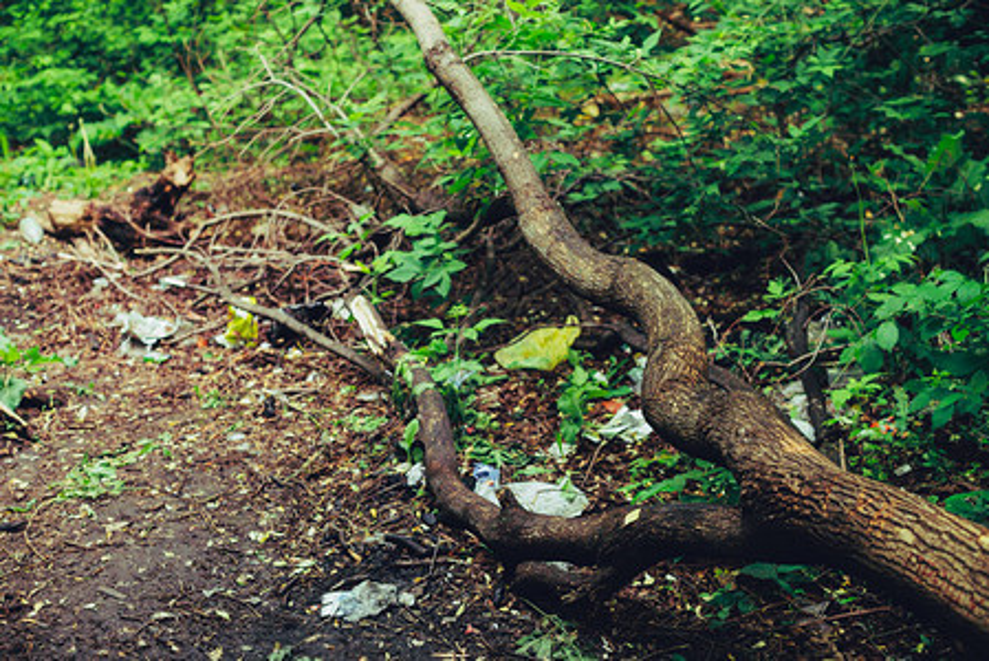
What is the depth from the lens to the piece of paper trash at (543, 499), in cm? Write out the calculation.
Edge pixels: (510, 491), (589, 502)
Physical span across the line of sight ≈ 29.8 cm
Apparent span = √((589 - 510)² + (502 - 491)²) = 80 px
Focal length ≈ 710 px
Distance from the camera = focal length × physical span / apparent span = 710 × 29.8 / 80 = 264.5 cm
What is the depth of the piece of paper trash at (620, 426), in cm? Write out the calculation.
Edge pixels: (588, 433), (651, 433)
Physical span across the line of sight ≈ 27.4 cm
Apparent span = 651 - 588 = 63 px
Distance from the camera = focal length × physical span / apparent span = 710 × 27.4 / 63 = 308.8 cm
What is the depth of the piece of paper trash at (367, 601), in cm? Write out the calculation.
Edge pixels: (319, 615), (407, 590)
Physical span across the line of sight ≈ 29.2 cm
Apparent span = √((407 - 319)² + (615 - 590)²) = 91 px
Distance from the camera = focal length × physical span / apparent span = 710 × 29.2 / 91 = 227.8 cm
